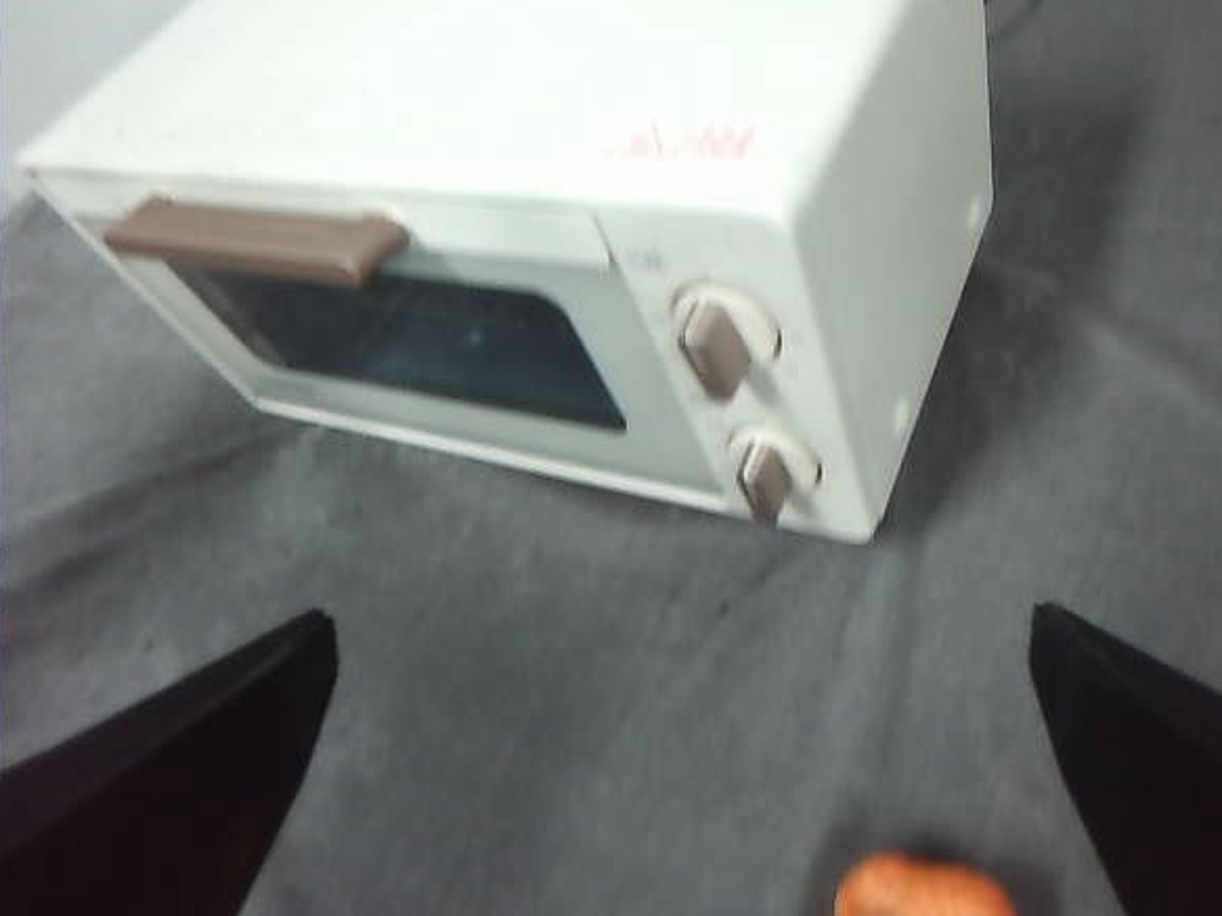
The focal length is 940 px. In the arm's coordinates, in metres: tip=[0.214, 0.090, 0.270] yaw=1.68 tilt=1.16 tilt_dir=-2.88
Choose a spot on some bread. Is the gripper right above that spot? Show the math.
Bread: at (925, 887)
Going straight down, the gripper lands: below the picture
Offset right in the picture ≈ 0.008 m
Offset up in the picture ≈ 0.032 m
Picture right, in the arm's axes = (cos(yaw), sin(yaw)) = (cos(1.68), sin(1.68)) = (-0.109, 0.994)
Picture up, in the arm's axes = (-sin(yaw), cos(yaw)) = (-0.994, -0.109)
Move = offset right × picture right + offset up × picture up = 0.008 × (-0.109, 0.994) + 0.032 × (-0.994, -0.109) = (-0.033, 0.004) m
Target = tip + move = (0.214, 0.090) + (-0.033, 0.004) = (0.181, 0.094) m
Distance to move = √((-0.033)² + 0.004²) = 0.033 m
Lined up (within 0.02 m)? 0.033 ≥ 0.02, so no
